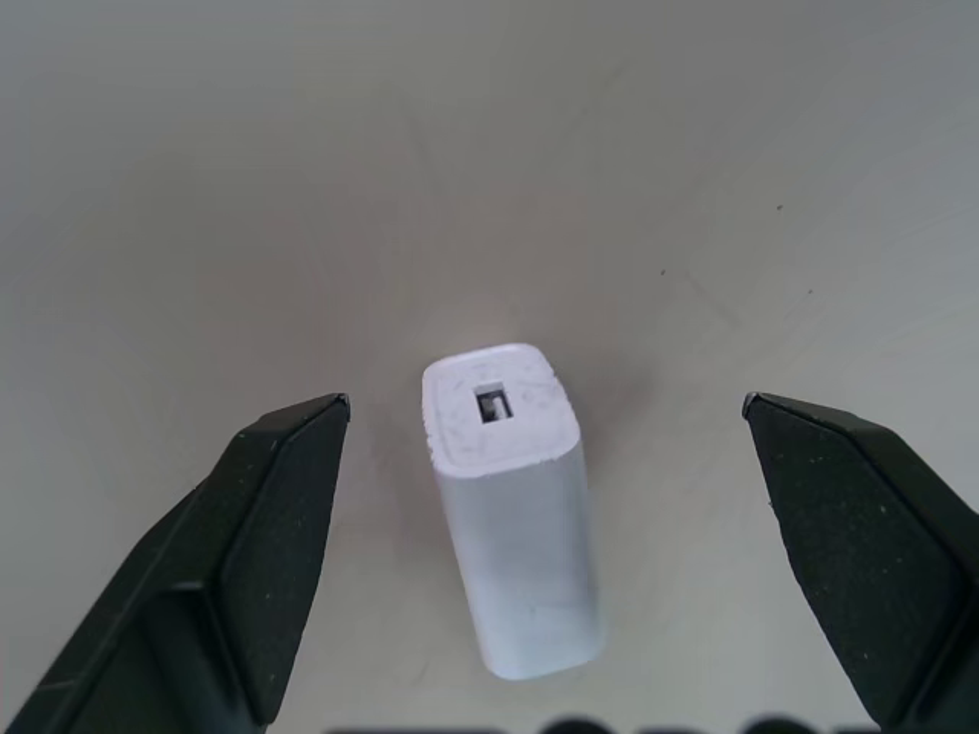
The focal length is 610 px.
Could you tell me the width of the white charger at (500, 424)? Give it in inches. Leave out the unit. 0.9
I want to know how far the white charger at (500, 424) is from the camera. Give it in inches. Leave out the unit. 3.8
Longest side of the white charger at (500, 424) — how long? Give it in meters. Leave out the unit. 0.059
